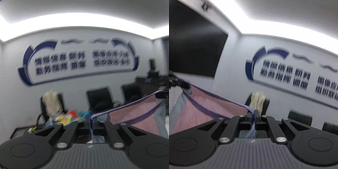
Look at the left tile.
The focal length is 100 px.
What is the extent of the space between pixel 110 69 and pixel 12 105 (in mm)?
3181

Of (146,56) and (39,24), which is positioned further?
(146,56)

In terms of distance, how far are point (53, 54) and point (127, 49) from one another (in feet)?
8.23

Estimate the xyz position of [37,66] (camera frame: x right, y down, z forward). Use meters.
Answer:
(-1.273, -0.516, 2.372)

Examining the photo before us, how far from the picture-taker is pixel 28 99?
2.31 meters

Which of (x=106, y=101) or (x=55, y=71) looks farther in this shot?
(x=55, y=71)

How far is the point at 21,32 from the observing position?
6.786 ft

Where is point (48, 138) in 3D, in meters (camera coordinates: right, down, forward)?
(-0.029, 0.041, 0.062)

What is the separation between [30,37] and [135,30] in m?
3.67

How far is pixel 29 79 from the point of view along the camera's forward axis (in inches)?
91.41

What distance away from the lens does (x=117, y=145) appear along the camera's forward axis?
5.5 centimetres

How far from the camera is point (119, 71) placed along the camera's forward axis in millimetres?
3028

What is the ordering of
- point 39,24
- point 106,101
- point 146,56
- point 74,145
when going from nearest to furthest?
1. point 74,145
2. point 106,101
3. point 39,24
4. point 146,56

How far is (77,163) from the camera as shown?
0.134 feet

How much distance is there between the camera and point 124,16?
254.5 cm

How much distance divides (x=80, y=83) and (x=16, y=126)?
2370 millimetres

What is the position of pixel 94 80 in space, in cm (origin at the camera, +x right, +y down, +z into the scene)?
(29.7, -12.1, 282.2)

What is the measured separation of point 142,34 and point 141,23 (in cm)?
53.1

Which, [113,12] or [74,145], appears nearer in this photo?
[74,145]

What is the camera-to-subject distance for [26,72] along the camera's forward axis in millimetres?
2291

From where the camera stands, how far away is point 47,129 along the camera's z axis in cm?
7.9

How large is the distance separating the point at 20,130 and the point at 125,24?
467.3 cm

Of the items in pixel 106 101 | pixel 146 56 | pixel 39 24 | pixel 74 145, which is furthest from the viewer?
pixel 146 56
